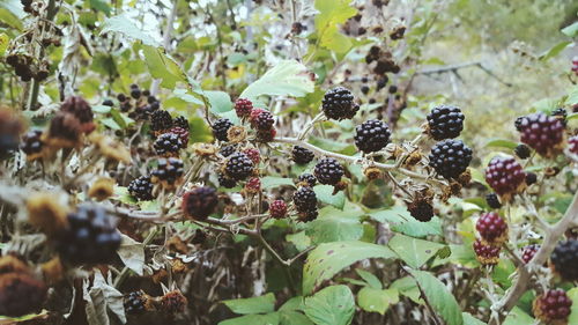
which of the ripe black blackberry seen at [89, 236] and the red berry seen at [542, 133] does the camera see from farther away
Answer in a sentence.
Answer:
That's the red berry.
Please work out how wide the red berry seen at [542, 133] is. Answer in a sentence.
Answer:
It measures about 0.014 meters.
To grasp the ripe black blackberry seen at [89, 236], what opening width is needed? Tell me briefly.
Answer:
Probably around 0.016 meters.
